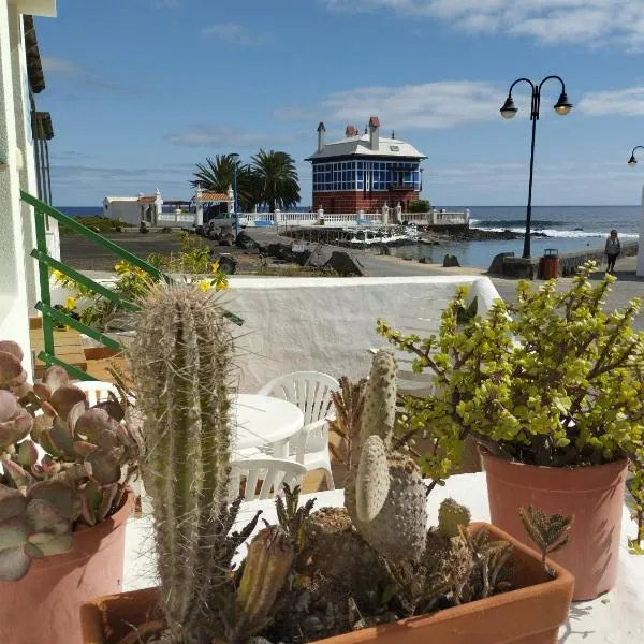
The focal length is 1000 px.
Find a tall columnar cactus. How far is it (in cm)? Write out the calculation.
Location: (186, 445)
Edge pixels: (179, 284), (195, 639)
Apparent span = √((195 - 179)² + (639 - 284)²) = 355 px
Real span ≈ 45.7 cm
Depth = focal length · real span / apparent span = 1000 · 45.7 / 355 = 128.7 cm
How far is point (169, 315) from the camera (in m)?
1.280
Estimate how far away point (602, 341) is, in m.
1.550
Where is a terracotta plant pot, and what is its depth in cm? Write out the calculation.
Location: (566, 500)
Edge pixels: (482, 450), (618, 554)
Apparent span = √((618 - 482)² + (554 - 450)²) = 171 px
Real span ≈ 26.5 cm
Depth = focal length · real span / apparent span = 1000 · 26.5 / 171 = 155.0 cm
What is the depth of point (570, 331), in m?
1.519
